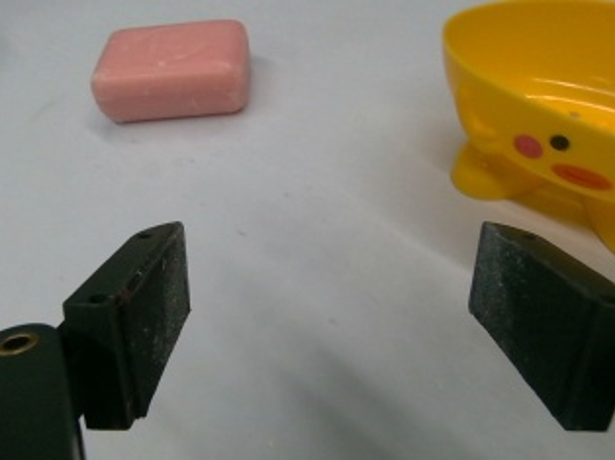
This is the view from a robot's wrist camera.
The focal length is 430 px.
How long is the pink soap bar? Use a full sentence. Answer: Based on the photo, the length of the pink soap bar is estimated at 7.6cm.
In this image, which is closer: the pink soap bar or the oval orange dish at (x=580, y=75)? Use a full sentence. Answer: Looking at the pink soap bar and the oval orange dish at (x=580, y=75), what sits nearer the lens is the oval orange dish.
